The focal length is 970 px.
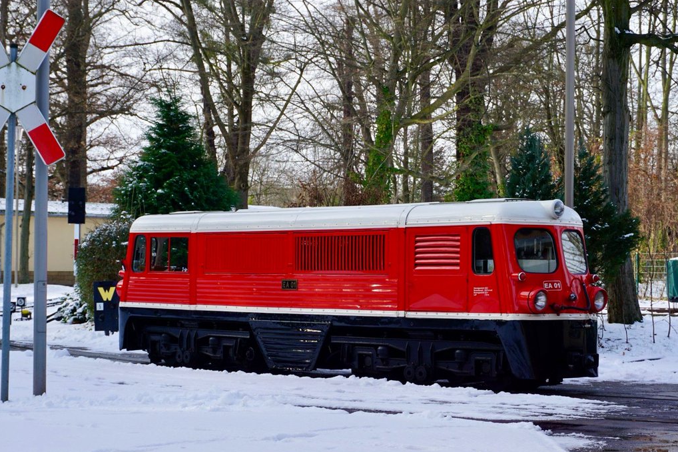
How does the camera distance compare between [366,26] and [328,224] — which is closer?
[328,224]

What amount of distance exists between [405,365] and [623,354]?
6.20 m

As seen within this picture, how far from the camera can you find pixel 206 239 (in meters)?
17.7

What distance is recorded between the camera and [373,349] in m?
15.4

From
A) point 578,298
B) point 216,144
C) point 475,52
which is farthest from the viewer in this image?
point 216,144

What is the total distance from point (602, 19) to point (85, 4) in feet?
59.0

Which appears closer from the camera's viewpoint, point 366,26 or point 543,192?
point 543,192

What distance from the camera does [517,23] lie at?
27242 mm

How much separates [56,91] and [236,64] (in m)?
7.58

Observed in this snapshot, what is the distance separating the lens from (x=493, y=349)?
46.1 feet

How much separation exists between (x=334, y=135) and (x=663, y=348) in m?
15.0

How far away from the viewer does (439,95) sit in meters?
29.3

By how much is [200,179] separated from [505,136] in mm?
10378

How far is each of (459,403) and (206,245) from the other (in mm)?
6877

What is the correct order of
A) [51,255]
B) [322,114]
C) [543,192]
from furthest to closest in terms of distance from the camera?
[51,255] > [322,114] > [543,192]

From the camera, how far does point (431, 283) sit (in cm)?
1466

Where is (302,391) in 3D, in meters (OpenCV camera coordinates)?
(-0.51, 2.31, 13.57)

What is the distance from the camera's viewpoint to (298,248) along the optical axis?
16374 mm

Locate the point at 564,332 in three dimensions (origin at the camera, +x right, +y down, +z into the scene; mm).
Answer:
(3255, 1539, 13980)

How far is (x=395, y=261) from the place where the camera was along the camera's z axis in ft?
49.7

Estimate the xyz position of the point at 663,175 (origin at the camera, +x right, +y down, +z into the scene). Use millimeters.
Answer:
(16641, -2594, 49728)

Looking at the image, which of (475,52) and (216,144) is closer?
(475,52)

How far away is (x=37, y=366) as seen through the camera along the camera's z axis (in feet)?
38.2
